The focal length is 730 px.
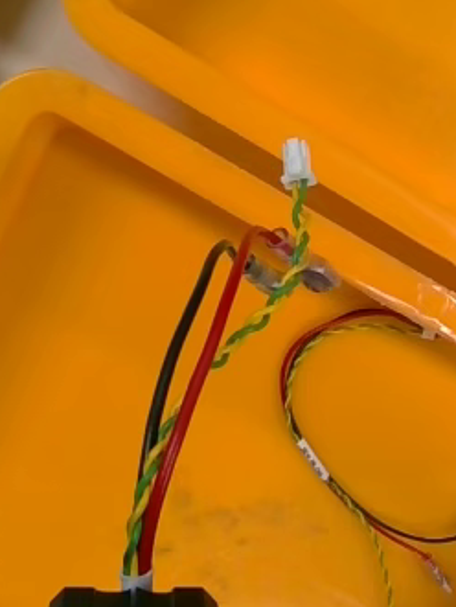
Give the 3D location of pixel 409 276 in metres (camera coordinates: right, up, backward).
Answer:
(0.063, 0.010, -0.264)

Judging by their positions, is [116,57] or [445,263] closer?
[116,57]

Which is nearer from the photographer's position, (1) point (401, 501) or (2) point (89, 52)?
(2) point (89, 52)

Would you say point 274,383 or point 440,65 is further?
point 274,383

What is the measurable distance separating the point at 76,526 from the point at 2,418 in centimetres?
6.5

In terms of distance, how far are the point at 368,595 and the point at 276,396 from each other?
0.375 ft

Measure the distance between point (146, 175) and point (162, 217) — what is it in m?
0.020

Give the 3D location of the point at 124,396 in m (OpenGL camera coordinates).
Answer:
(-0.048, -0.043, -0.335)

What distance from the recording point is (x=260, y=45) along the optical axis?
11.75 inches

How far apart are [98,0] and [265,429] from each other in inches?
8.04

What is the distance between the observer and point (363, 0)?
298 mm

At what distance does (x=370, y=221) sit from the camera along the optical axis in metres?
0.266

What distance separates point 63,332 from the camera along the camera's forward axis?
1.064 ft

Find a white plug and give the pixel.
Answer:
[296,160]

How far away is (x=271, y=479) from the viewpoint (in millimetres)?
352

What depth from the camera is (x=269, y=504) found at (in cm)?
35.6

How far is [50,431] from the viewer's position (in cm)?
33.6

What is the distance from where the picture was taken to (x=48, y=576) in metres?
0.355
